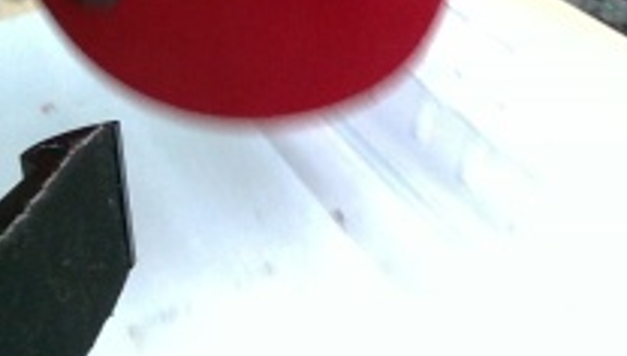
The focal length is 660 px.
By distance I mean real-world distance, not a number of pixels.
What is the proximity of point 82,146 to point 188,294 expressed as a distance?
24.2cm

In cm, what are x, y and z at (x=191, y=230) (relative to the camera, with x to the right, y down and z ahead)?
(-6.4, 2.7, 34.9)

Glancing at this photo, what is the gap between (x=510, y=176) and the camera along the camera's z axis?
1.230 ft

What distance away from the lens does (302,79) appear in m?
0.227

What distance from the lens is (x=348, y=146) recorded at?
15.65 inches

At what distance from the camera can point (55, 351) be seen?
0.263ft

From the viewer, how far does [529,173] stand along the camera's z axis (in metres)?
0.378

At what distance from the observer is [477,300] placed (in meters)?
0.317

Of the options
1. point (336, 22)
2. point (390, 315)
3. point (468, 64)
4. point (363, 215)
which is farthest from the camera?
point (468, 64)

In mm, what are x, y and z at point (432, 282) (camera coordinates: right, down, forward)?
(59, 51, 325)

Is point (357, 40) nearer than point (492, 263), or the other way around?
point (357, 40)

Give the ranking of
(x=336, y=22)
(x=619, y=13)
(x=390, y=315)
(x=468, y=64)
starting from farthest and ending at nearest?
(x=619, y=13) → (x=468, y=64) → (x=390, y=315) → (x=336, y=22)

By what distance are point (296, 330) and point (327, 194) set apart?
88 mm

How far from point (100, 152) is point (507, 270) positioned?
0.274 metres

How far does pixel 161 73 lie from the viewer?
226mm

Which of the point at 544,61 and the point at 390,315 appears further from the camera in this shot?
the point at 544,61

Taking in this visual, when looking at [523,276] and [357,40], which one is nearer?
[357,40]

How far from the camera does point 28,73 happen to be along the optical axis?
0.452 metres

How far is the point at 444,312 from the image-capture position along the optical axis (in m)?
0.313

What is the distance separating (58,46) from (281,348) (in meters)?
0.302

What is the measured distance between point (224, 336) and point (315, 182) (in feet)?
0.354

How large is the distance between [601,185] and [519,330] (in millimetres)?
118

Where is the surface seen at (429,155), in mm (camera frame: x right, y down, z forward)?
(70, -14, 389)
